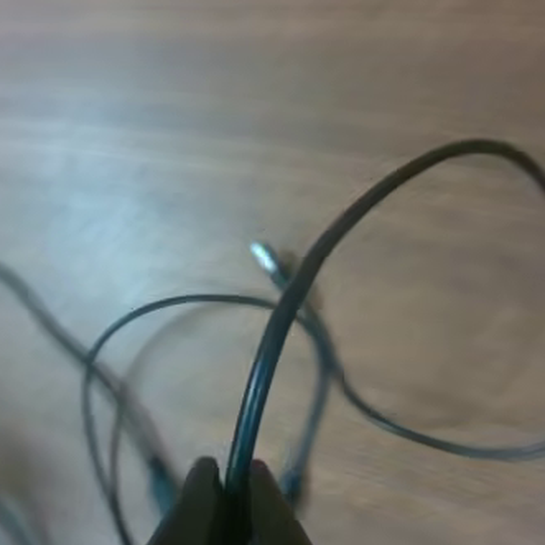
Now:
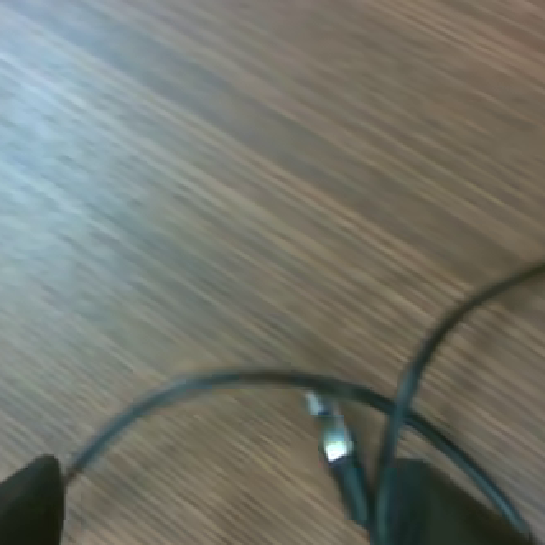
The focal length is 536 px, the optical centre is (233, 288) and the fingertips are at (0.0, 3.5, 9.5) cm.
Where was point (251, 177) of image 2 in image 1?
[234, 150]
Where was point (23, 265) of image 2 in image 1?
[113, 242]
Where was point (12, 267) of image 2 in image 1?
[107, 246]
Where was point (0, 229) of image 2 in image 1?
[95, 231]
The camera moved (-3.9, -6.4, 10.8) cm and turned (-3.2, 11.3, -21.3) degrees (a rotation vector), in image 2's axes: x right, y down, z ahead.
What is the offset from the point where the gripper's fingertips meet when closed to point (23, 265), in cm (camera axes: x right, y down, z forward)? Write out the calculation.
Match in image 1: (113, 242)
Lens distortion: small
Without the rotation = (113, 242) rotated by (3.2, -11.3, 21.3) degrees = (30, 145)
Shift in y = 145 - 265 = -120 px
Pixels from centre = 145 - 288 = -143 px
Depth = (focal length * move down - pixels from centre * move ahead) / shift = (536 * (-6.4) - (-143) * 10.8) / (-120) = (-3430.4 - (-1544.4)) / (-120) = -1886 / (-120) = 15.7 cm
Right of the camera = (x - centre x) * depth / focal length = (23 - 233) * 15.7 / 536 = -6.2 cm
Down from the camera = (y - centre y) * depth / focal length = (265 - 288) * 15.7 / 536 = -0.7 cm
Offset = (right, down, depth) - fingertips = (-6.2, -0.7, 15.7) - (0.0, 3.5, 9.5) = (-6.2, -4.2, 6.2) cm
If I closed now, would that point be between the fingertips? no
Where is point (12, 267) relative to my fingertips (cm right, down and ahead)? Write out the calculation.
Match in image 1: (107, 246)
Lens distortion: small
Without the rotation = (107, 246) rotated by (3.2, -11.3, 21.3) degrees = (22, 146)
Shift in y = 146 - 267 = -121 px
Pixels from centre = 146 - 288 = -142 px
Depth = (focal length * move down - pixels from centre * move ahead) / shift = (536 * (-6.4) - (-142) * 10.8) / (-121) = (-3430.4 - (-1533.6)) / (-121) = -1896.8 / (-121) = 15.7 cm
Right of the camera = (x - centre x) * depth / focal length = (12 - 233) * 15.7 / 536 = -6.5 cm
Down from the camera = (y - centre y) * depth / focal length = (267 - 288) * 15.7 / 536 = -0.6 cm
Offset = (right, down, depth) - fingertips = (-6.5, -0.6, 15.7) - (0.0, 3.5, 9.5) = (-6.5, -4.1, 6.2) cm
If I closed now, would that point be between the fingertips? no
